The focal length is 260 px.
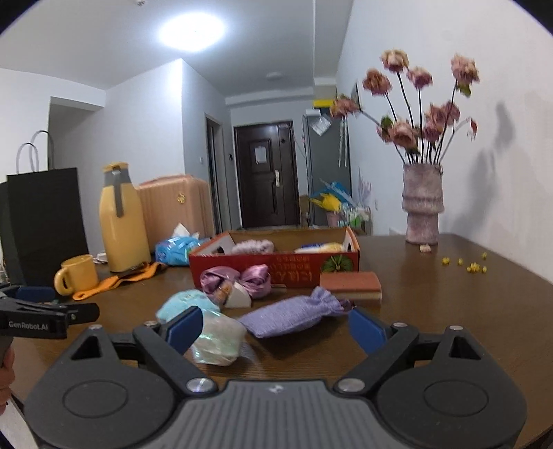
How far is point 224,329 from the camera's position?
0.270 m

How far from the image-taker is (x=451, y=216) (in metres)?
0.807

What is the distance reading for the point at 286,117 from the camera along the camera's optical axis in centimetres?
448.4

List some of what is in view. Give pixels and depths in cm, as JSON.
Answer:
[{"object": "sponge", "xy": [351, 284], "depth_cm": 38.8}, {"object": "pink satin bow", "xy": [237, 282], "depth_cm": 43.1}, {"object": "red box", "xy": [276, 269], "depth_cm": 46.0}, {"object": "pouch", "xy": [217, 340], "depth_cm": 25.8}, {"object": "purple bag", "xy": [294, 316], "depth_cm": 29.9}]

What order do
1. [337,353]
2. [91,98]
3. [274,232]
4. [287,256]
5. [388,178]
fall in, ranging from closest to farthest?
[337,353] → [287,256] → [274,232] → [388,178] → [91,98]

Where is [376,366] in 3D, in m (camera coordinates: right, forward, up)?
(0.028, 0.064, -0.033)

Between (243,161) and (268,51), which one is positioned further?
(243,161)

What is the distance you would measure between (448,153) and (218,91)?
4249mm

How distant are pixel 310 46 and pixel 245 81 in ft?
4.837

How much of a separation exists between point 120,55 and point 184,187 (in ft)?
9.171

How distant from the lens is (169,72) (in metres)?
2.473

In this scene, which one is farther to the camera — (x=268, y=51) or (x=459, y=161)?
(x=268, y=51)

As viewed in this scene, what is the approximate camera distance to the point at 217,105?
383.8 cm

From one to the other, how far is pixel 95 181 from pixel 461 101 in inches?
157.22

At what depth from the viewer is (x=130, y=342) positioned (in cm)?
7.6

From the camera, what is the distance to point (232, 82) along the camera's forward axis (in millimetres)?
3520

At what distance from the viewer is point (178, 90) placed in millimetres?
2537

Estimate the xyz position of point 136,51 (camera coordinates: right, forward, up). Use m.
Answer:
(-1.615, 1.935, 2.249)
